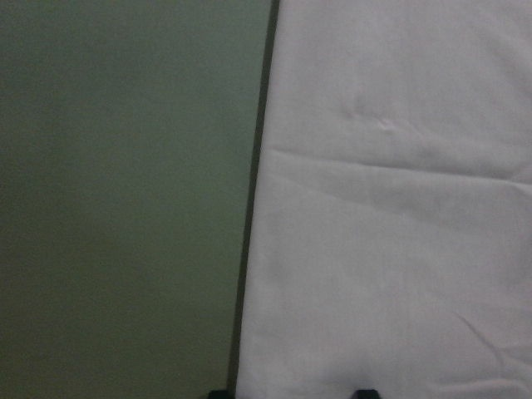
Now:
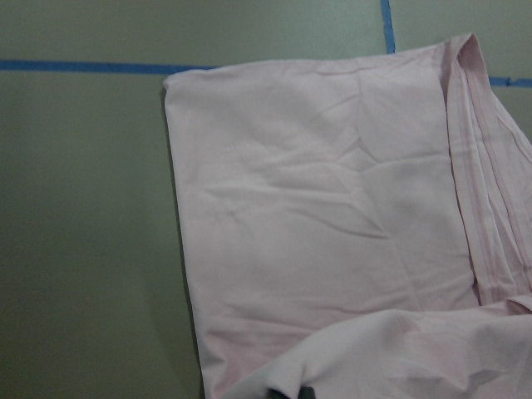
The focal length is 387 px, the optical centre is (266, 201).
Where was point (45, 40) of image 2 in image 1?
out of view
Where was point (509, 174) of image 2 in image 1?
out of view
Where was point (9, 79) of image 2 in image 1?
out of view
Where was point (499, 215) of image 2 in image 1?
out of view
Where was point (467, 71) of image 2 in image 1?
out of view
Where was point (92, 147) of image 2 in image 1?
out of view
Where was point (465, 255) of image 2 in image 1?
out of view
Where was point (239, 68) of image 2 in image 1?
out of view
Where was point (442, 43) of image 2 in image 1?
out of view
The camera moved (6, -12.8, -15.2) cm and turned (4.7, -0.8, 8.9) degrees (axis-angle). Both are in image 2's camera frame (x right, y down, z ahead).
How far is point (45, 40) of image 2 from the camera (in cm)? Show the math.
Same point in image 1: out of view, so can't triangulate
Depth ≈ 35.5 cm
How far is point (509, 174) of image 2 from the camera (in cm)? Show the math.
Same point in image 1: out of view, so can't triangulate
Depth ≈ 38.0 cm
